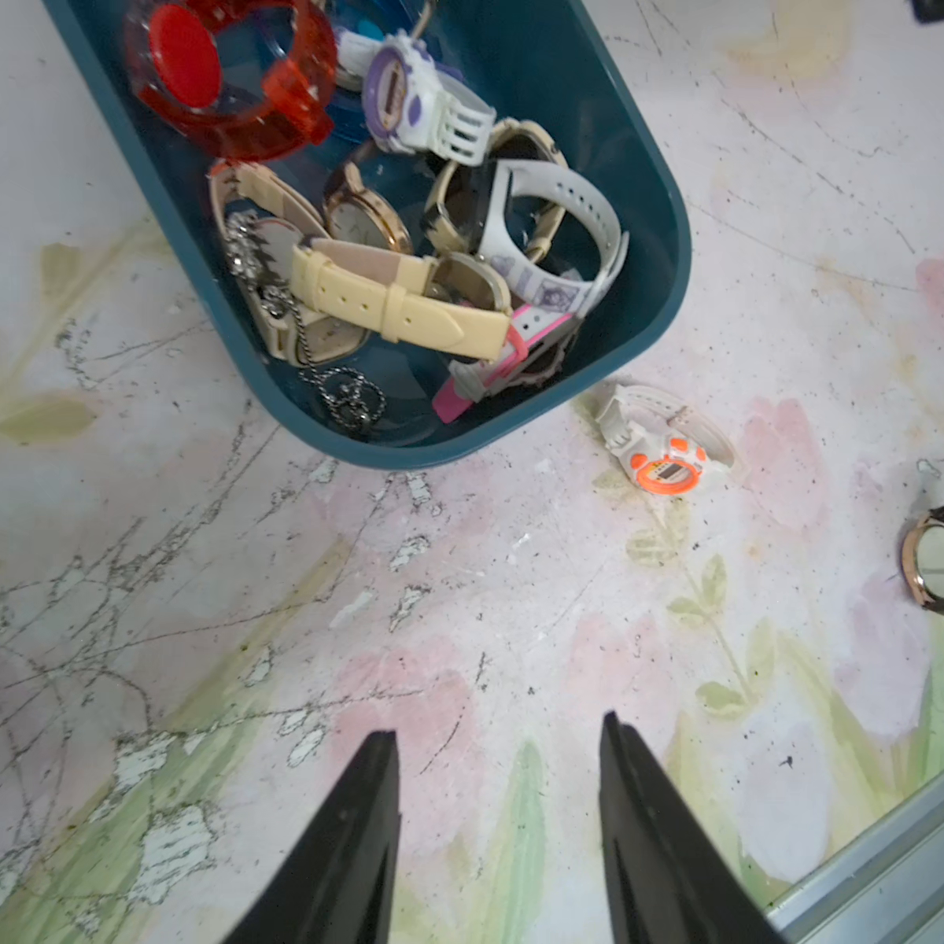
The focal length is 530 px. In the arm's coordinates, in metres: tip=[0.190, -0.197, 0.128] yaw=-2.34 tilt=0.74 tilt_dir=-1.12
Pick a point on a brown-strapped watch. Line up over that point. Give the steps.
Brown-strapped watch: pixel (934, 562)
Going straight down, the gripper lands at: (412, 665)
Error right in the picture ≈ 0.278 m
Error up in the picture ≈ 0.038 m
Picture right, in the arm's axes = (cos(yaw), sin(yaw)) = (cos(-2.34), sin(-2.34)) = (-0.696, -0.718)
Picture up, in the arm's axes = (-sin(yaw), cos(yaw)) = (0.718, -0.696)
Move = error right × picture right + error up × picture up = 0.278 × (-0.696, -0.718) + 0.038 × (0.718, -0.696) = (-0.166, -0.226) m
Target = tip + move = (0.190, -0.197) + (-0.166, -0.226) = (0.024, -0.423) m
Distance to move = √((-0.166)² + (-0.226)²) = 0.280 m
Lined up before the move (within 0.02 m)? 0.280 ≥ 0.02, so no
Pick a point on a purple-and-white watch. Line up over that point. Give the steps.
Purple-and-white watch: pixel (425, 112)
Going straight down, the gripper lands at: (412, 665)
Error right in the picture ≈ -0.009 m (measured in the arm's xy plane; from this camera angle, the point appears right of the landing spot)
Error up in the picture ≈ 0.172 m
Picture right, in the arm's axes = (cos(yaw), sin(yaw)) = (cos(-2.34), sin(-2.34)) = (-0.696, -0.718)
Picture up, in the arm's axes = (-sin(yaw), cos(yaw)) = (0.718, -0.696)
Move = error right × picture right + error up × picture up = -0.009 × (-0.696, -0.718) + 0.172 × (0.718, -0.696) = (0.130, -0.113) m
Target = tip + move = (0.190, -0.197) + (0.130, -0.113) = (0.320, -0.310) m
Distance to move = √(0.130² + (-0.113)²) = 0.172 m
Lined up before the move (within 0.02 m)? 0.172 ≥ 0.02, so no
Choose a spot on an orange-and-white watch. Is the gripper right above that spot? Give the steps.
Orange-and-white watch: pixel (666, 444)
Going straight down, the gripper lands at: (412, 665)
Error right in the picture ≈ 0.099 m
Error up in the picture ≈ 0.082 m
Picture right, in the arm's axes = (cos(yaw), sin(yaw)) = (cos(-2.34), sin(-2.34)) = (-0.696, -0.718)
Picture up, in the arm's axes = (-sin(yaw), cos(yaw)) = (0.718, -0.696)
Move = error right × picture right + error up × picture up = 0.099 × (-0.696, -0.718) + 0.082 × (0.718, -0.696) = (-0.010, -0.128) m
Target = tip + move = (0.190, -0.197) + (-0.010, -0.128) = (0.180, -0.325) m
Distance to move = √((-0.010)² + (-0.128)²) = 0.128 m
Lined up (within 0.02 m)? 0.128 ≥ 0.02, so no
